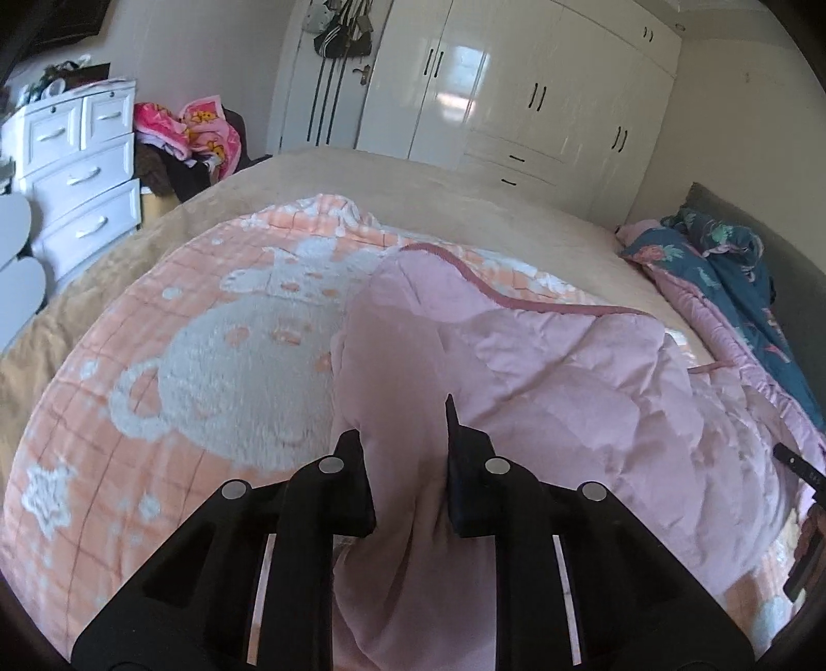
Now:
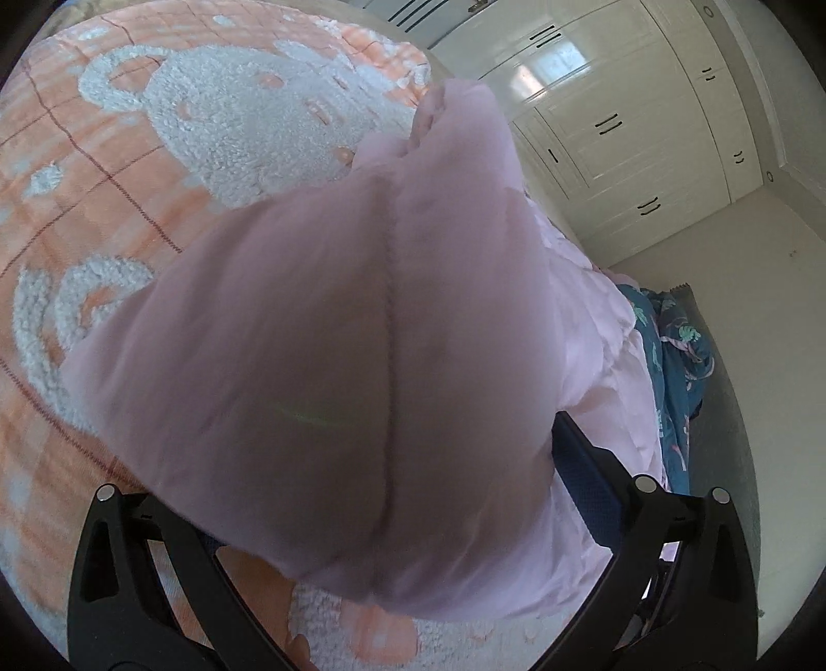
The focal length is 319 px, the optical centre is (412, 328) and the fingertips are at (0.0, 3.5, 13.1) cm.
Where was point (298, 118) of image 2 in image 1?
[275, 358]
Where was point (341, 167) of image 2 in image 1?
[328, 377]
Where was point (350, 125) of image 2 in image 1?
[317, 325]
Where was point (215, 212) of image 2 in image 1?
[262, 477]
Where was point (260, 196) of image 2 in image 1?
[285, 449]
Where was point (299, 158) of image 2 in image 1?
[294, 394]
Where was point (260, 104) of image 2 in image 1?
[243, 367]
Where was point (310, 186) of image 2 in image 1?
[312, 413]
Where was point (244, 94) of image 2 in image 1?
[227, 366]
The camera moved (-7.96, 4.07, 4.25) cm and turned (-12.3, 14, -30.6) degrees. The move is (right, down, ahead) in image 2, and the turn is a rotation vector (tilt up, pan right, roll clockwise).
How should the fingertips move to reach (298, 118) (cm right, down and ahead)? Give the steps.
Same point in image 1: (275, 358)
Lens distortion: too large to triangulate
Estimated depth: about 17.3 cm
Right of the camera: about -7.8 cm
Down from the camera: about -14.4 cm
From the fingertips = (right, down, depth) - fingertips = (-7.8, -14.4, 17.3) - (0.0, 3.5, 13.1) = (-7.8, -17.9, 4.2) cm
Between the fingers? no
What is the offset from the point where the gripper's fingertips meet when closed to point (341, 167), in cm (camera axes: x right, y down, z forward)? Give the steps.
Same point in image 1: (328, 377)
Lens distortion: large, but it has little effect on this depth
Without the rotation = (328, 377) rotated by (12.3, -14, 30.6) degrees = (243, 235)
Parallax in x = 243 - 341 = -98 px
Pixels from centre = 243 - 412 = -169 px
Depth = (focal length * move right - pixels from centre * move ahead) / parallax = (319 * (-7.96) - (-169) * 4.25) / (-98) = (-2539.24 - (-718.25)) / (-98) = -1820.99 / (-98) = 18.6 cm
Right of the camera: about -4.7 cm
Down from the camera: about -10.6 cm
From the fingertips = (right, down, depth) - fingertips = (-4.7, -10.6, 18.6) - (0.0, 3.5, 13.1) = (-4.7, -14.1, 5.5) cm
Between the fingers? no
